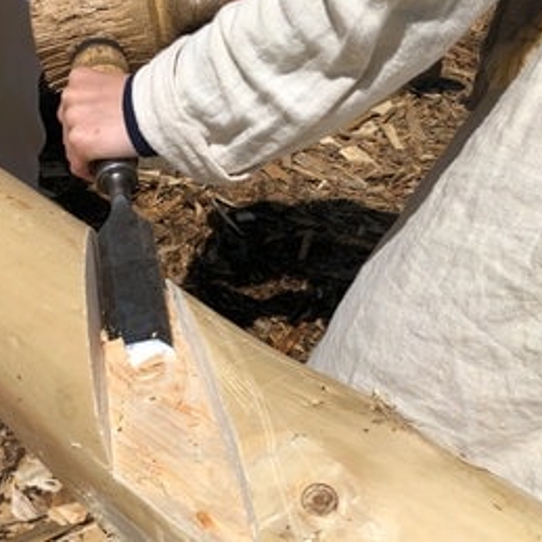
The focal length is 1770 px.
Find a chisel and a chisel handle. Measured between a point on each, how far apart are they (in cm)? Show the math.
Chisel: at (128, 245), depth ≈ 154.7 cm
Chisel handle: at (107, 168), depth ≈ 164.5 cm
Gap across the image ≈ 7.5 cm
Depth gap = 164.5 − 154.7 = 9.8 cm
Straight-line distance = √(gap across the image² + depth gap²) = √(7.5² + 9.8²) = 12.3 cm
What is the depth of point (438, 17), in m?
1.448
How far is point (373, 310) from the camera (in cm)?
172.2
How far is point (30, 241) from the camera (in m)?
1.550
